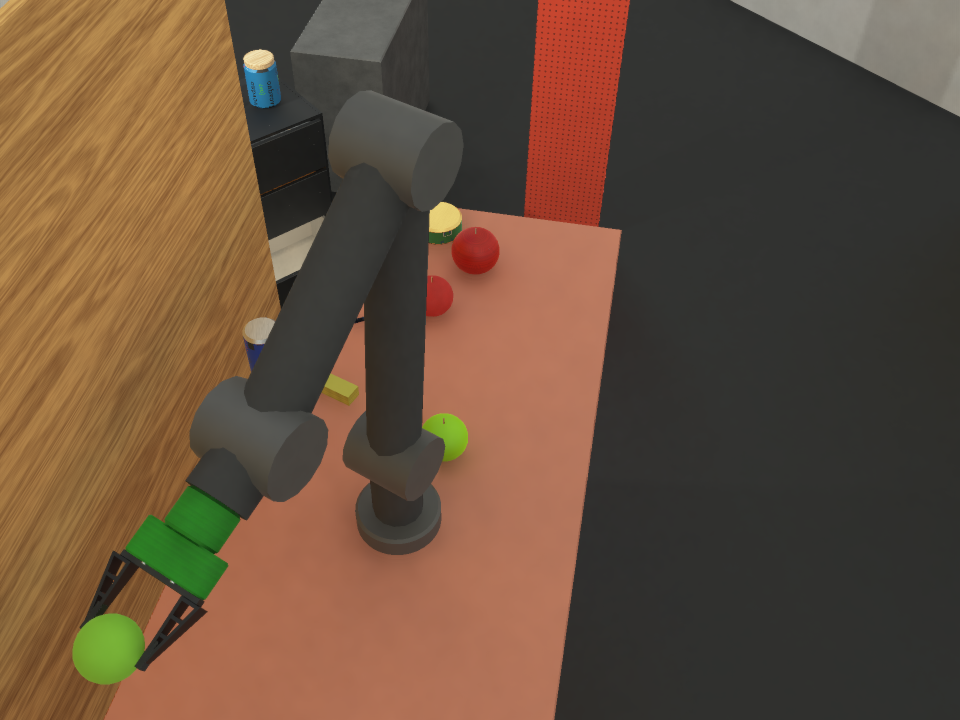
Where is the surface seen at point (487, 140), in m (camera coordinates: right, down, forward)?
(0.027, -0.797, 3.537)

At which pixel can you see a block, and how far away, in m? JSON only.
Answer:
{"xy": [340, 390], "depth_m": 1.462}

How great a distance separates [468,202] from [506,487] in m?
2.047

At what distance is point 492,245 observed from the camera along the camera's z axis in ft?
5.345

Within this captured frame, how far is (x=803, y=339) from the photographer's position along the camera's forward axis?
2.879 meters

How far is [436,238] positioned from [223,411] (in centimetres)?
86.8

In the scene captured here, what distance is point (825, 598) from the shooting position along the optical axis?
7.537ft

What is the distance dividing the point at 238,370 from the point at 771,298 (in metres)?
1.763

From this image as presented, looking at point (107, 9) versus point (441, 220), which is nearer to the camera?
point (107, 9)

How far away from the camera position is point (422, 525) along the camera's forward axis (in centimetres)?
128.5

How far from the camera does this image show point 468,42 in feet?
13.147

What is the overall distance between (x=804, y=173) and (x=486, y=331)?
226.1 centimetres

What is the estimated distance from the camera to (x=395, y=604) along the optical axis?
1.245 meters

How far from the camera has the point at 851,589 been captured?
231.5 cm

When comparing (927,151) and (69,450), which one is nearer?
(69,450)

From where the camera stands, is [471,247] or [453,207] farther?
[453,207]

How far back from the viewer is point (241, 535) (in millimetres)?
1310

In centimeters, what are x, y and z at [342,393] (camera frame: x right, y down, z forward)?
(-20.6, 5.0, 145.9)
